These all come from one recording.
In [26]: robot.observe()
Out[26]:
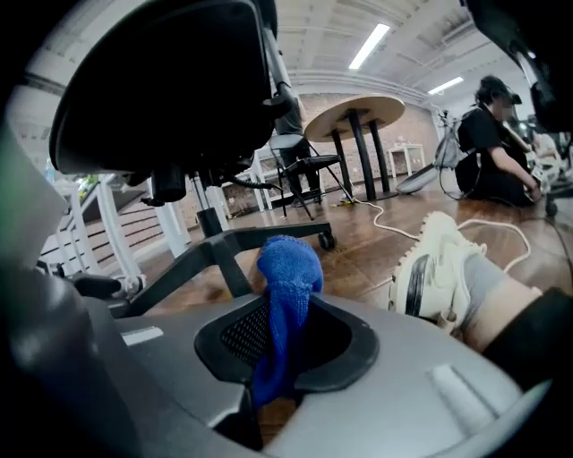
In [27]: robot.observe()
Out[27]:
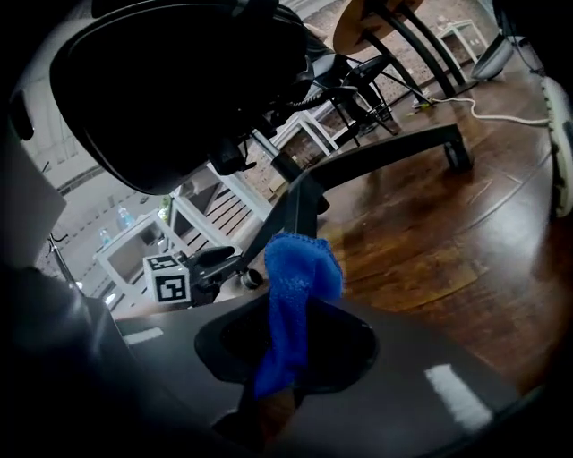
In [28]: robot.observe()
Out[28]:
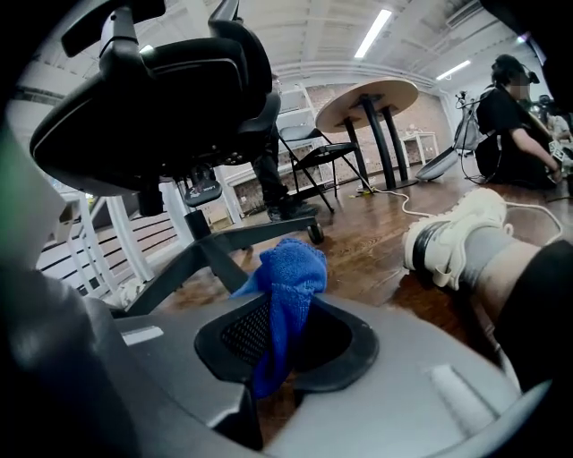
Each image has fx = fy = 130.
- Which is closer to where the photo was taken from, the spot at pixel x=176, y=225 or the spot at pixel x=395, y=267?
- the spot at pixel x=395, y=267
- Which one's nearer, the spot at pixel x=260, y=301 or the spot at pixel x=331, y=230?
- the spot at pixel x=260, y=301
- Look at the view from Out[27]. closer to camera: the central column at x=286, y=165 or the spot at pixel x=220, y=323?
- the spot at pixel x=220, y=323
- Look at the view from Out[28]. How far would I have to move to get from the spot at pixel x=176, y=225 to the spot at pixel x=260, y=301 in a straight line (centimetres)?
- 70.5 centimeters
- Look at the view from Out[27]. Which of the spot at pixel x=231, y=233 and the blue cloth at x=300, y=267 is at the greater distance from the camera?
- the spot at pixel x=231, y=233
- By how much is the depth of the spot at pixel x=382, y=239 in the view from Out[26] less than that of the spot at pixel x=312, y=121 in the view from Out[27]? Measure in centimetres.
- 121.3 centimeters
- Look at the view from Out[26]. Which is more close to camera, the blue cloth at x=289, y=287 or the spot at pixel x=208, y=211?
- the blue cloth at x=289, y=287
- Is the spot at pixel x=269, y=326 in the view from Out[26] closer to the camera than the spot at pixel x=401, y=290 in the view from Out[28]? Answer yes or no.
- yes
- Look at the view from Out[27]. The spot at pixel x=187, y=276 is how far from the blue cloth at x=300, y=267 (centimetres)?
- 22.0 centimeters
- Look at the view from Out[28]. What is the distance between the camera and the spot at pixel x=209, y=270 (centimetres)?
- 54.0 centimeters
